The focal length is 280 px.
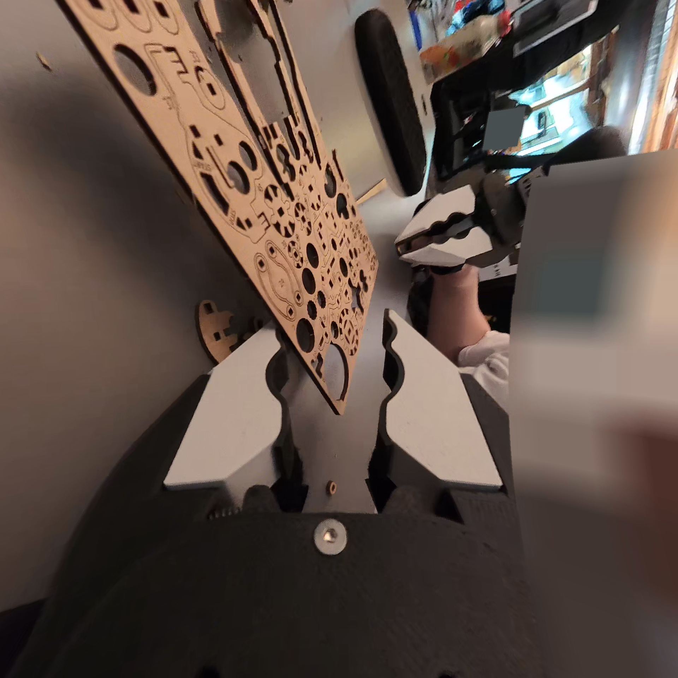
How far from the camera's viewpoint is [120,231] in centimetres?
9.5

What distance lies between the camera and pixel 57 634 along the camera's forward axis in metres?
0.043

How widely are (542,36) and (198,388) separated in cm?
210.3

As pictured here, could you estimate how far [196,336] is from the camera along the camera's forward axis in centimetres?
11.4

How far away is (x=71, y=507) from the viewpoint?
0.079 metres

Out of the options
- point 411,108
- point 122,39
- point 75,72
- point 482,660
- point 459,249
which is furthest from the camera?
point 411,108

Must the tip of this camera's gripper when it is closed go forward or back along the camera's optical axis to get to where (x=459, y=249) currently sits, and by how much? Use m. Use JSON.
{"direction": "forward", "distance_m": 0.099}

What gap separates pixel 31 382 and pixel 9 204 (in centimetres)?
4.7

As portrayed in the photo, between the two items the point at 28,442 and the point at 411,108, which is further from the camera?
the point at 411,108

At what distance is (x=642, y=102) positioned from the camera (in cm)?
405.0

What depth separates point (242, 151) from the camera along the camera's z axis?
11.5 centimetres

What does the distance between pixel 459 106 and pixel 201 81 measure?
2.519m

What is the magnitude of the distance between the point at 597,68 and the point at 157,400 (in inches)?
280.93

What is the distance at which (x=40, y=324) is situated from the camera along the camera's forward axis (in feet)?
0.253

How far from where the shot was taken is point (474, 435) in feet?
0.238

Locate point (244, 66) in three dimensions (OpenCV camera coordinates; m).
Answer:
(-0.050, -0.144, 0.150)

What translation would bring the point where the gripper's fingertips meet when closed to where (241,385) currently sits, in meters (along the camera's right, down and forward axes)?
(-0.030, 0.029, -0.064)

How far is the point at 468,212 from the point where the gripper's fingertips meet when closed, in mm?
190

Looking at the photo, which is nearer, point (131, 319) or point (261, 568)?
point (261, 568)

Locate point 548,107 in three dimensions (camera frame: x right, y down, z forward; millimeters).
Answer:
(3281, -3630, 4461)

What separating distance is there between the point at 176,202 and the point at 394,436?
11.8cm

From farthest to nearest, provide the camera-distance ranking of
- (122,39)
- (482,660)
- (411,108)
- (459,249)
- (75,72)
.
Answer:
(411,108), (459,249), (75,72), (122,39), (482,660)

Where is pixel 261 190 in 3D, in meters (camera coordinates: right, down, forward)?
(-0.031, -0.059, 0.113)

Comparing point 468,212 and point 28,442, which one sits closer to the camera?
point 28,442

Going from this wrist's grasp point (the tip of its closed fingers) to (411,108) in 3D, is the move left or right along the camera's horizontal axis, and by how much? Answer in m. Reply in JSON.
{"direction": "right", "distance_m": 0.095}

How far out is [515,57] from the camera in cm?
140.9

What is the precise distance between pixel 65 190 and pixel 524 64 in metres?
2.162
